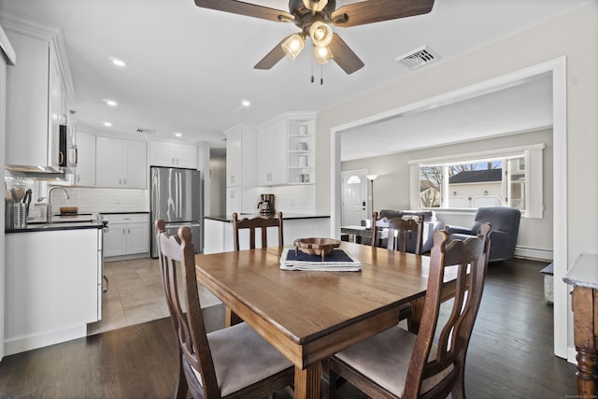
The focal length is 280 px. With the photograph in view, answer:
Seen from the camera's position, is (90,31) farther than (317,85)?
No

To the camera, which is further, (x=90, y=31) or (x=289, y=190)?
(x=289, y=190)

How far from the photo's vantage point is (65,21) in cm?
205

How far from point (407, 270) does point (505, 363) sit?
125cm

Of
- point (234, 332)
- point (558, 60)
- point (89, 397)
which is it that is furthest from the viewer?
point (558, 60)

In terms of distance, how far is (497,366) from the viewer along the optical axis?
6.15ft

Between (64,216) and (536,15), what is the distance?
5.55 meters

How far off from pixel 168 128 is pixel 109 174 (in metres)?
1.46

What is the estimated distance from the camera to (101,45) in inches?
91.8

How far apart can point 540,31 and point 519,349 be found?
7.77 ft

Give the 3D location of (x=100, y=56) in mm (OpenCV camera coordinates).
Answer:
(-1785, -1286, 2506)

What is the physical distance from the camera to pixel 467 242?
3.00ft

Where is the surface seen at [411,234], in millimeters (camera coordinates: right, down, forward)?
(2060, 632, 5098)

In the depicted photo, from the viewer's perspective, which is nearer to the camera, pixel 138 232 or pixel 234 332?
pixel 234 332

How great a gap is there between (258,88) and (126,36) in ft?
4.50

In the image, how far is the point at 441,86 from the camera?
2.62m

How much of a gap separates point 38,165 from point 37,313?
1114mm

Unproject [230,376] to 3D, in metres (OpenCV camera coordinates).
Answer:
(-0.25, 0.65, 1.03)

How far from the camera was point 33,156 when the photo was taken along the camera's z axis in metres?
2.08

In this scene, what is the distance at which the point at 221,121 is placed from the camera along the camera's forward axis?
461 centimetres

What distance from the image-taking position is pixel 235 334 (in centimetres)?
130

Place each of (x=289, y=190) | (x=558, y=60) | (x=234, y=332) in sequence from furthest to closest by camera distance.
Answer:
(x=289, y=190)
(x=558, y=60)
(x=234, y=332)

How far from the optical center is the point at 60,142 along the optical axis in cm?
246
